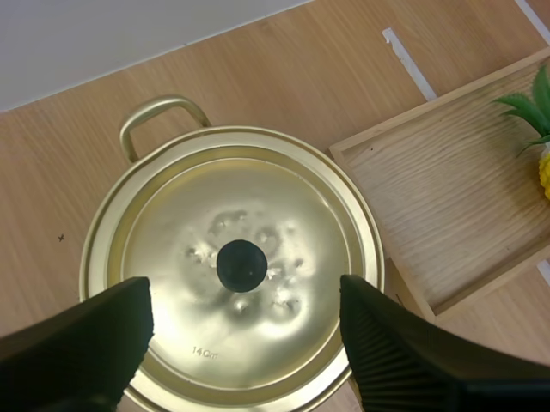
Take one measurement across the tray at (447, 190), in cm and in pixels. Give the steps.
Real size ≈ 15.6 cm
Edge pixels: (438, 98), (515, 266)
Size in pixels = sqrt((515 - 438)^2 + (266 - 98)^2) = 185 px
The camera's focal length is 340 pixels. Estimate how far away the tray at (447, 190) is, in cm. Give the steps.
Depth = focal length * real size / size in pixels = 340 * 15.6 / 185 = 28.7 cm
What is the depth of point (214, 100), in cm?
29.3
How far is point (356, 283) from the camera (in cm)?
10.6
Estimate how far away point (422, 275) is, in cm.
26.9
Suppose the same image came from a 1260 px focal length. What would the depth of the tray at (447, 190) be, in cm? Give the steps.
Depth = focal length * real size / size in pixels = 1260 * 15.6 / 185 = 106.2 cm
